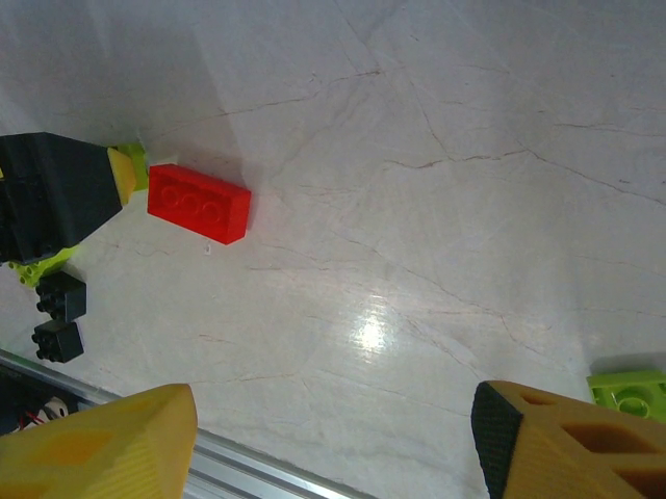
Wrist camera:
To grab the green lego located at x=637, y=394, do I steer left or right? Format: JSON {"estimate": "right"}
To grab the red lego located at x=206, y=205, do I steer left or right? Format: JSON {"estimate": "left"}
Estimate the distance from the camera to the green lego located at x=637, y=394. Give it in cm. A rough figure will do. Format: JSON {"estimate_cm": 19}
